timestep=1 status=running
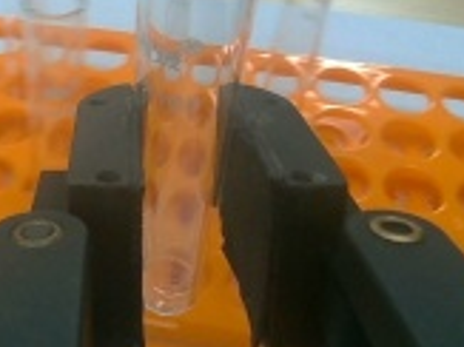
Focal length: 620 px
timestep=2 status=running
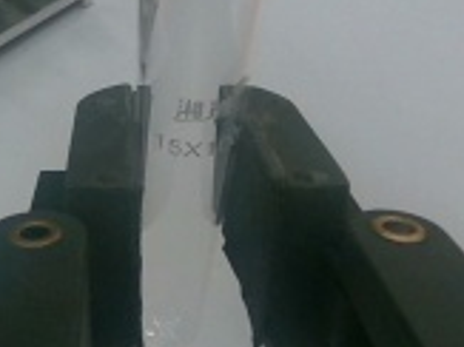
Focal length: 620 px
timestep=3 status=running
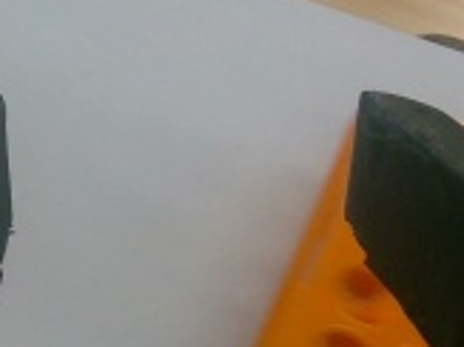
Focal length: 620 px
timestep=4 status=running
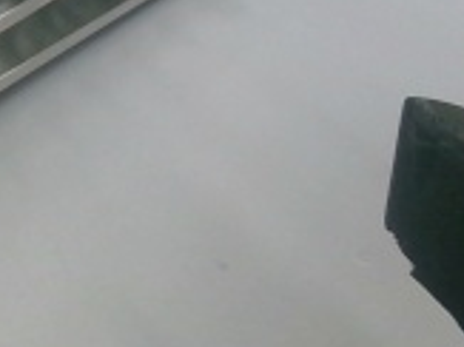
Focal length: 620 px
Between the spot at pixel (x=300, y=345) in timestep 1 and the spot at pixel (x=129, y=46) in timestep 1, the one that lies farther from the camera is the spot at pixel (x=129, y=46) in timestep 1.
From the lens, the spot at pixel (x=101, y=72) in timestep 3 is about 0.29 m away.
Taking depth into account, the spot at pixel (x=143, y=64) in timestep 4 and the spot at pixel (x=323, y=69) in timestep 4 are 0.07 m apart.
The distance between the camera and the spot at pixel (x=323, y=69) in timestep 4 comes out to 0.26 m.
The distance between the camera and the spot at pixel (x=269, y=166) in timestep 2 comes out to 0.08 m.
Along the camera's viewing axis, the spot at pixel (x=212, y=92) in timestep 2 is 0.08 m out.
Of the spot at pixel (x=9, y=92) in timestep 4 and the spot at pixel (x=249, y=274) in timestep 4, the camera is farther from the spot at pixel (x=9, y=92) in timestep 4.
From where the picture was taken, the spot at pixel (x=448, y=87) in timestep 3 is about 0.32 m away.
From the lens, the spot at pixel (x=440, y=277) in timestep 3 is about 0.09 m away.
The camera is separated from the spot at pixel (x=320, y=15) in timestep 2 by 0.31 m.
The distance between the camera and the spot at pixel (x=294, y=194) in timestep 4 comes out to 0.23 m.
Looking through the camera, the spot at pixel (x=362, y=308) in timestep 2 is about 0.07 m away.
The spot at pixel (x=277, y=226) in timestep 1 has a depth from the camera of 0.08 m.
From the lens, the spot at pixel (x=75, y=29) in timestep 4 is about 0.25 m away.
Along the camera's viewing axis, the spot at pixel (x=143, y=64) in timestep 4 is 0.26 m out.
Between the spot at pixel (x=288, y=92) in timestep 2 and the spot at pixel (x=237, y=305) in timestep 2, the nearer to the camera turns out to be the spot at pixel (x=237, y=305) in timestep 2.
